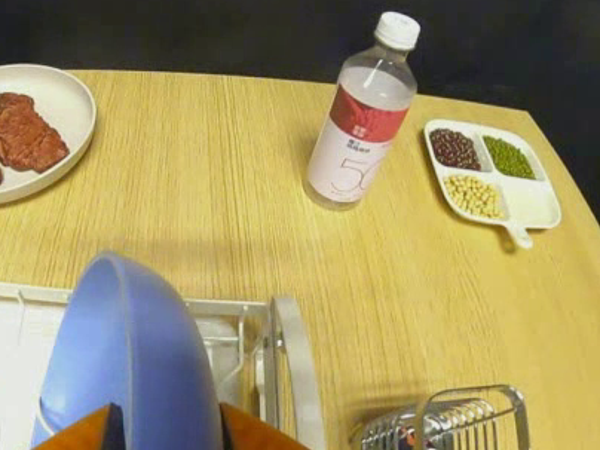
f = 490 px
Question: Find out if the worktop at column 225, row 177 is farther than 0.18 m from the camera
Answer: yes

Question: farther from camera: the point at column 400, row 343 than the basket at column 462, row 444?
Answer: yes

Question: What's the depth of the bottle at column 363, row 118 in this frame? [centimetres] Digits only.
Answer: 34.1

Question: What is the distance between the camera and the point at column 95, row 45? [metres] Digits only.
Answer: 0.535

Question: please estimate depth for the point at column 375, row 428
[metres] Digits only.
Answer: 0.274

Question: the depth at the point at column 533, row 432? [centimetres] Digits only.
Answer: 32.7

